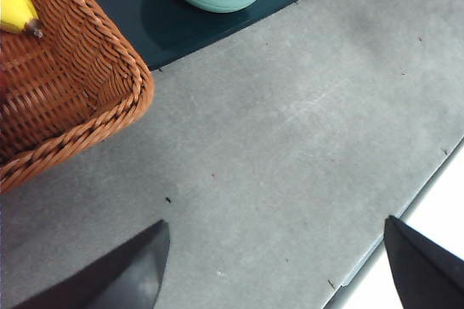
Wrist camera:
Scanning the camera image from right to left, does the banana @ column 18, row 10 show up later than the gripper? yes
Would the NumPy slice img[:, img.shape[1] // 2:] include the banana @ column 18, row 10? no
